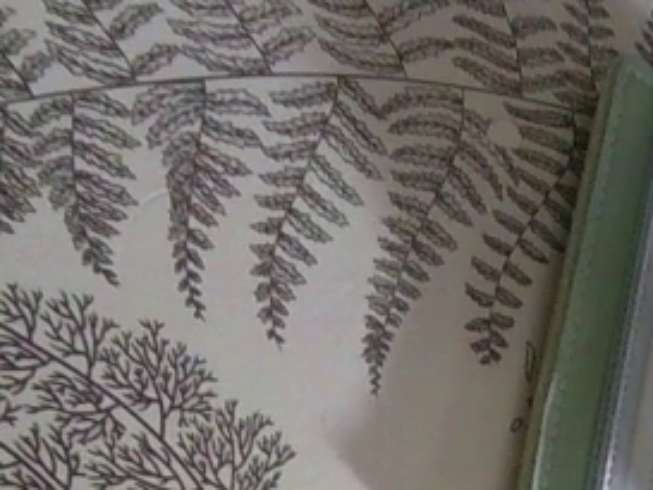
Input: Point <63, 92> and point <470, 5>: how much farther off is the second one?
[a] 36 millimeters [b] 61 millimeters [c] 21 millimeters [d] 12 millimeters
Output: a
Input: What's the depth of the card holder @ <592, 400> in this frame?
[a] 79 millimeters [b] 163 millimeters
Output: b
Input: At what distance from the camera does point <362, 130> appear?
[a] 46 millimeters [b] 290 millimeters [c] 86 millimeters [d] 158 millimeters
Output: d
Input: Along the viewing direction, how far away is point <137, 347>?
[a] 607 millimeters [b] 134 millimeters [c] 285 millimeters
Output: b
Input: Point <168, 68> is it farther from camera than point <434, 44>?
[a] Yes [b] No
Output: b
